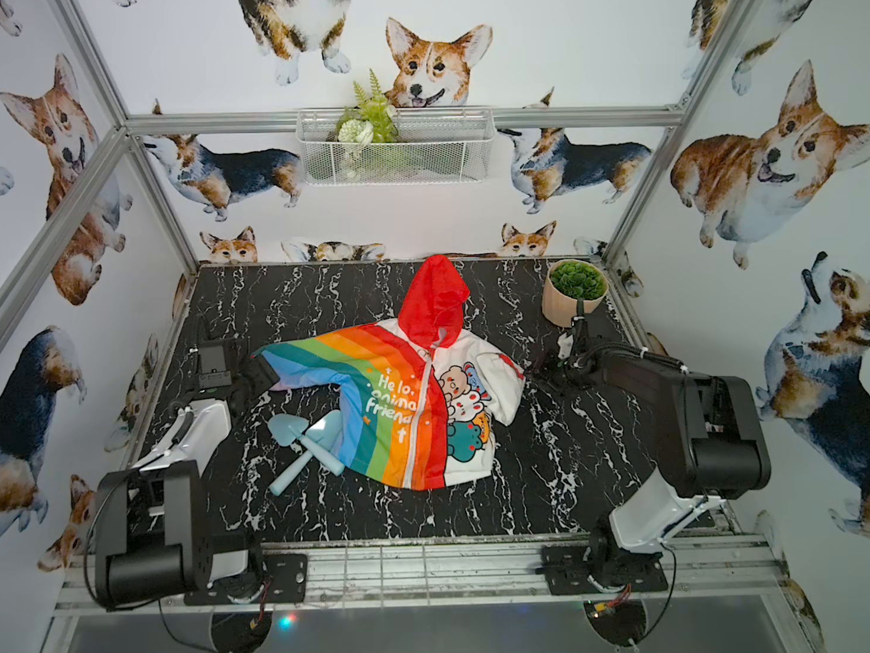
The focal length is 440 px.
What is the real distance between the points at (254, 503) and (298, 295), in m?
0.522
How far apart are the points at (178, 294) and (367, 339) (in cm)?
55.8
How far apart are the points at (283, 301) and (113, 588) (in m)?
0.786
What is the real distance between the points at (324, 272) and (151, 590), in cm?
87.5
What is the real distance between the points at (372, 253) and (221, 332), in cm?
45.8
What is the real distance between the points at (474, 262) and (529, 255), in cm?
17.7
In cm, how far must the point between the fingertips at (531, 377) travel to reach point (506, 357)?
6.8
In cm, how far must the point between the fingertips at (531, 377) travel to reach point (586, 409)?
12.9
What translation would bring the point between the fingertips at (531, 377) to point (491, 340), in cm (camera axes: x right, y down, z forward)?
-6.9, -7.6, 8.0
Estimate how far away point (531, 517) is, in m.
0.814
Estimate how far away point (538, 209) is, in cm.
116.4
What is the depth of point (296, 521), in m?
0.813
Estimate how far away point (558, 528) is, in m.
0.803
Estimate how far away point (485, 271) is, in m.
1.226
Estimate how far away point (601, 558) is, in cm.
68.0
